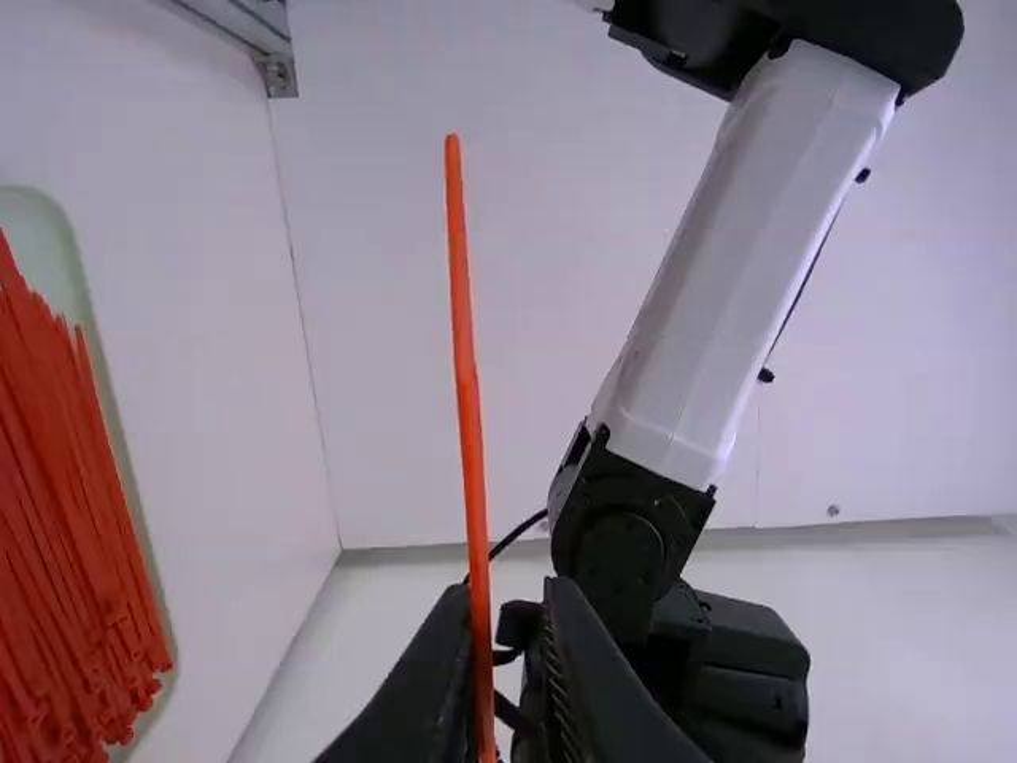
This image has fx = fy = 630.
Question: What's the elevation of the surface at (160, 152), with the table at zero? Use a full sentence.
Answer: Relative to the table, the height of the surface at (160, 152) is 0.000 m.

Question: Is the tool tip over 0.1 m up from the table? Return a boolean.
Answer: true

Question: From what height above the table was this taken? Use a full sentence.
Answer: The lens's height over the table is 0.292 m.

